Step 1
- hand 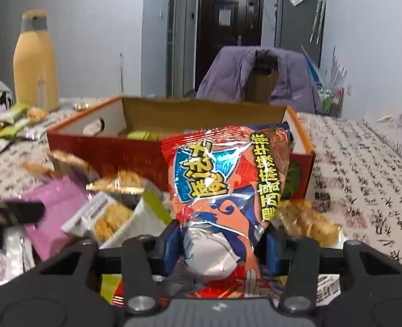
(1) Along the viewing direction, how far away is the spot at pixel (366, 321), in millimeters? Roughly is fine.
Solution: 42
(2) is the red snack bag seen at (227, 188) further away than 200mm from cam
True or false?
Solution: False.
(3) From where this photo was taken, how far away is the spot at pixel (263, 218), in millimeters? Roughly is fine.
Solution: 124
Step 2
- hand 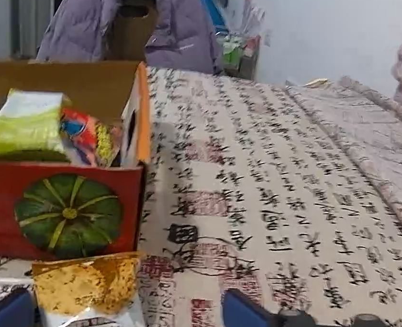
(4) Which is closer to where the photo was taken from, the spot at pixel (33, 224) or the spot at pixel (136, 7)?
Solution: spot at pixel (33, 224)
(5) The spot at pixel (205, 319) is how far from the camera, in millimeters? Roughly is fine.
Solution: 182
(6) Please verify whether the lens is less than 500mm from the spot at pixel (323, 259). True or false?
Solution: True.
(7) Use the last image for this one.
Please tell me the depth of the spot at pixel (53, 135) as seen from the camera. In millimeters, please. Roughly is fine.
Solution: 179
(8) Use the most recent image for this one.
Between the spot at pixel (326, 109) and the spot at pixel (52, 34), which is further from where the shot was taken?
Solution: spot at pixel (52, 34)
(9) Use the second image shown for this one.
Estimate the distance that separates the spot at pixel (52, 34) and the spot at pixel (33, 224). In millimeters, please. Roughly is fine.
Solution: 1110
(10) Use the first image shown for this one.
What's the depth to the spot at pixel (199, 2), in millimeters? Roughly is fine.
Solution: 4233
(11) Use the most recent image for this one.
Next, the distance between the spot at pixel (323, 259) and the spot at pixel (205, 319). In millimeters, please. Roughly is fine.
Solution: 110
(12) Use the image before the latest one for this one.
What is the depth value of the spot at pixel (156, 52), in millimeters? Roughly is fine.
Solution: 3096
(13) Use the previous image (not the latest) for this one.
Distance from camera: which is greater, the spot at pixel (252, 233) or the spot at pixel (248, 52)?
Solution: spot at pixel (248, 52)
